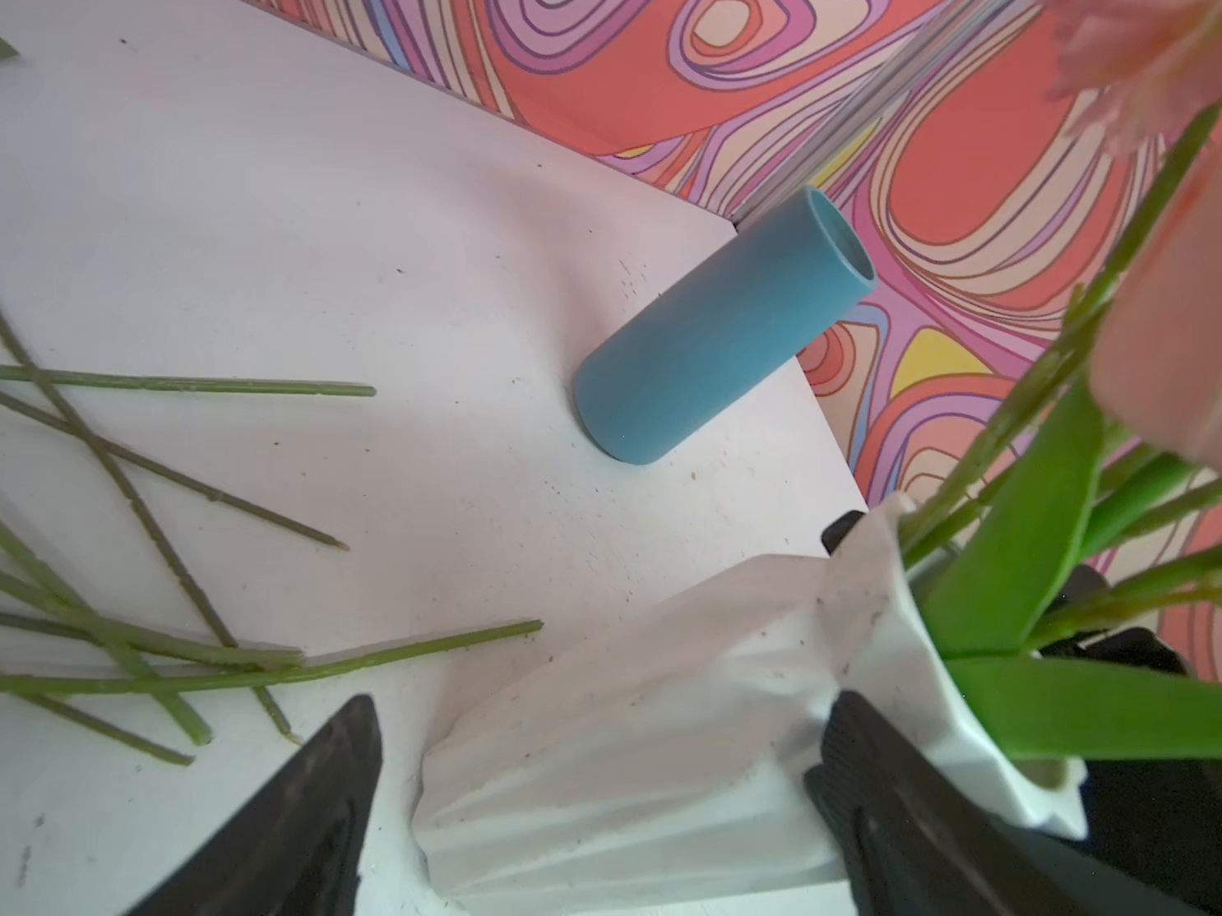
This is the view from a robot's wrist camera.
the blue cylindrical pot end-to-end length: 22.1 cm.
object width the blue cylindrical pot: 8.0 cm.
